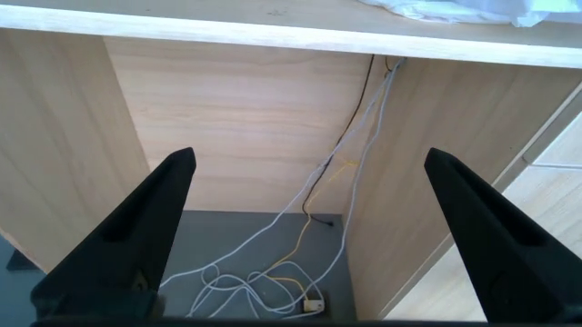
<question>Can you tell me whether the point at <503, 172> or the point at <343, 204> is closer to the camera? Answer in a sentence.</question>
<answer>The point at <503, 172> is nearer the lens.</answer>
<question>Range to the point at <60, 153>? Tell me briefly.</question>
<answer>About 597 millimetres from the camera.</answer>
<question>What's the depth to the point at <394, 87>? Answer in a sentence.</question>
<answer>I'd say 757 millimetres.</answer>
<question>The point at <29, 194> is how far from the camera? Tell me briefly.</question>
<answer>546 millimetres or so.</answer>
